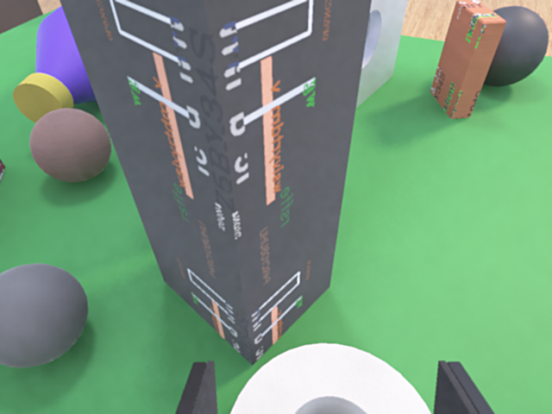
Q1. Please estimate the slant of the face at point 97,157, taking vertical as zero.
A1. roughly 1 degree

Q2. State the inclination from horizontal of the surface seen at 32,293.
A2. roughly 25 degrees

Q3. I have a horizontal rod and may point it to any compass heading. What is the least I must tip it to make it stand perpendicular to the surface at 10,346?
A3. roughly 26 degrees

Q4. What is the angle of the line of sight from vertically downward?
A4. roughly 45 degrees

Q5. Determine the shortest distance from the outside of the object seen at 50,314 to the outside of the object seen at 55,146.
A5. roughly 3 inches

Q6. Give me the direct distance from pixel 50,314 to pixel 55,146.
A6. roughly 4 inches

